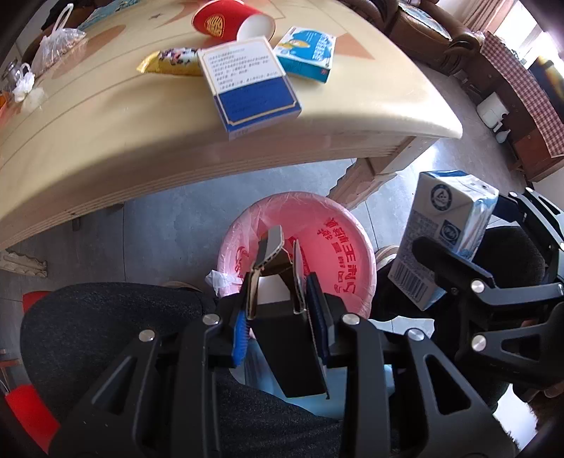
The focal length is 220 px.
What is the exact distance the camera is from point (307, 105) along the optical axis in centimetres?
17.1

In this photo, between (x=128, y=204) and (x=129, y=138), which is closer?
(x=129, y=138)

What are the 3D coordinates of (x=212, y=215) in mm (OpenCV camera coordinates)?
(-202, -31, 603)

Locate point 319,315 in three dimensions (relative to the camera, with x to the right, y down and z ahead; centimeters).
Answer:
(1.5, 3.6, 8.2)

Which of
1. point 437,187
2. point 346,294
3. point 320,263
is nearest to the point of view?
point 437,187

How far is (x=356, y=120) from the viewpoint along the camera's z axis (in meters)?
0.184

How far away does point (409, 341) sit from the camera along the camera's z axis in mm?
60

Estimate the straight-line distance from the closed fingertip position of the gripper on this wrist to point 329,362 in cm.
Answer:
7.0

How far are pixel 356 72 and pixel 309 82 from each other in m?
0.076

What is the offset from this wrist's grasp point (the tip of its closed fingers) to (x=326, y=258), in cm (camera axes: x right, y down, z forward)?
(10.1, 3.6, 34.7)

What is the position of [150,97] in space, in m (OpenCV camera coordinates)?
(-0.129, -0.127, 0.155)

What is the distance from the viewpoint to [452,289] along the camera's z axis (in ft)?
0.257

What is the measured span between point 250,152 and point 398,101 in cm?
18.4

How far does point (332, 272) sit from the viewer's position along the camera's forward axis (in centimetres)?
45.9

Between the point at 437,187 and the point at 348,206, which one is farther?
the point at 348,206

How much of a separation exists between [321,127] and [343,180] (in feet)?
1.095

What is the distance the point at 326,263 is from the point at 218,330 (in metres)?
0.429

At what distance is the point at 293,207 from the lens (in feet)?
1.235

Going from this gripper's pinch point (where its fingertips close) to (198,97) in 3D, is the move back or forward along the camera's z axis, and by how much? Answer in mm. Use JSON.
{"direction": "forward", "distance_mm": 29}

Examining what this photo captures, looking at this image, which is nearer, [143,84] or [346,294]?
[143,84]

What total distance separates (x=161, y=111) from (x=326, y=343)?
0.208 metres

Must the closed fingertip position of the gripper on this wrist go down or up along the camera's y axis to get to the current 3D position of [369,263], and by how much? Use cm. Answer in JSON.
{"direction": "down", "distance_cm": 2.7}

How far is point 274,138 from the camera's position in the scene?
0.187 metres

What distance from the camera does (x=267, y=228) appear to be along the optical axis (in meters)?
0.414

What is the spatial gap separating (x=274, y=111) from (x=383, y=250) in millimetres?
571

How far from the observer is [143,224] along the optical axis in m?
0.566

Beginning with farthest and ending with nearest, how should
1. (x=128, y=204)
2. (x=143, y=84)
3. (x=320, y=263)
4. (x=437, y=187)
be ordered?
(x=128, y=204) > (x=320, y=263) > (x=143, y=84) > (x=437, y=187)
